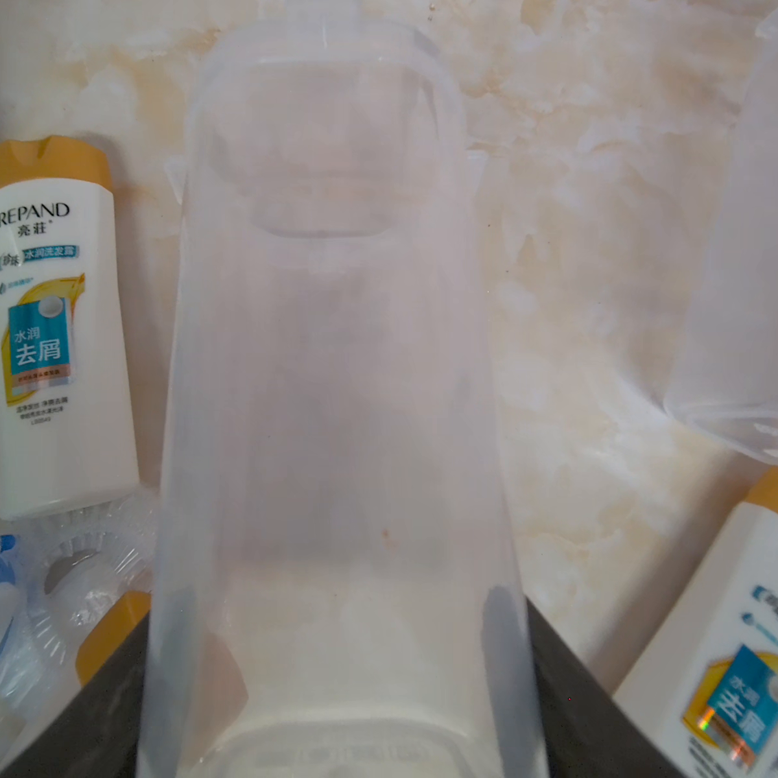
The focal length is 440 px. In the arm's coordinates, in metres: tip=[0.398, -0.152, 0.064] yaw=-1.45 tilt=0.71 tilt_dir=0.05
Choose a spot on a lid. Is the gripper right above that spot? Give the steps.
Lid: at (54, 157)
Going straight down, the gripper lands at: (324, 574)
Gap right in the image ~ -0.092 m
Gap up in the image ~ 0.128 m
Image right, in the arm's axes = (cos(yaw), sin(yaw)) = (cos(-1.45), sin(-1.45)) = (0.121, -0.993)
Image up, in the arm's axes = (-sin(yaw), cos(yaw)) = (0.993, 0.121)
Move = gap right * image right + gap up * image up = -0.092 * (0.121, -0.993) + 0.128 * (0.993, 0.121) = (0.116, 0.107) m
Goal = tip + move = (0.398, -0.152) + (0.116, 0.107) = (0.514, -0.045) m
Distance to move = sqrt(0.116**2 + 0.107**2) = 0.158 m
Lined up (within 0.02 m)? 0.158 >= 0.02, so no
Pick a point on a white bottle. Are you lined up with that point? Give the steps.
White bottle: at (67, 460)
Going straight down, the gripper lands at: (324, 574)
Gap right in the image ~ -0.077 m
Gap up in the image ~ 0.033 m
Image right, in the arm's axes = (cos(yaw), sin(yaw)) = (cos(-1.45), sin(-1.45)) = (0.121, -0.993)
Image up, in the arm's axes = (-sin(yaw), cos(yaw)) = (0.993, 0.121)
Move = gap right * image right + gap up * image up = -0.077 * (0.121, -0.993) + 0.033 * (0.993, 0.121) = (0.023, 0.080) m
Goal = tip + move = (0.398, -0.152) + (0.023, 0.080) = (0.421, -0.072) m
Distance to move = sqrt(0.023**2 + 0.080**2) = 0.083 m
Lined up (within 0.02 m)? 0.083 >= 0.02, so no
